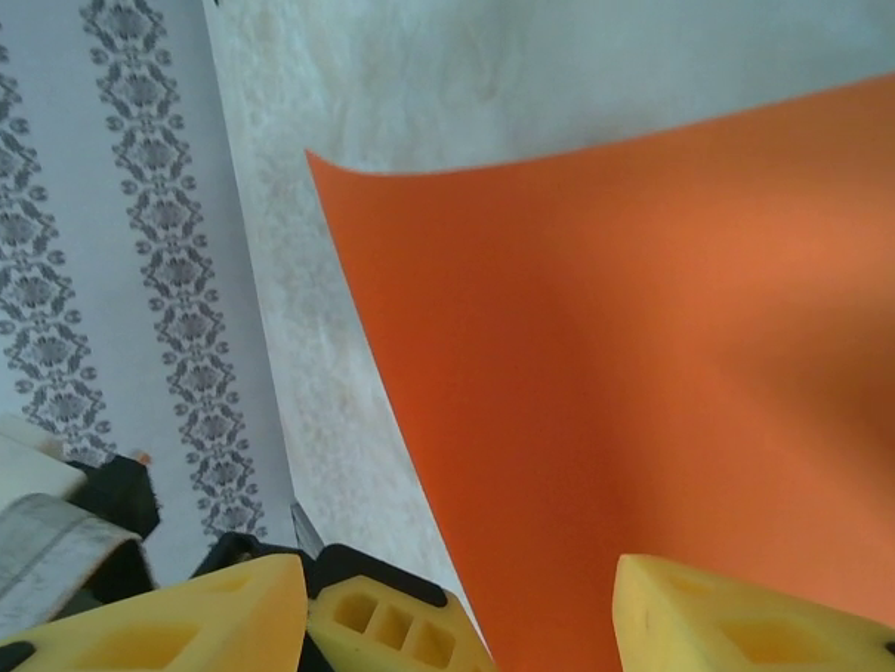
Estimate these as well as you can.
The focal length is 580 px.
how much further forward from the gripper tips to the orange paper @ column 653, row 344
The orange paper @ column 653, row 344: 0.055 m.
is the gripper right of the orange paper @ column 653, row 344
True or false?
false
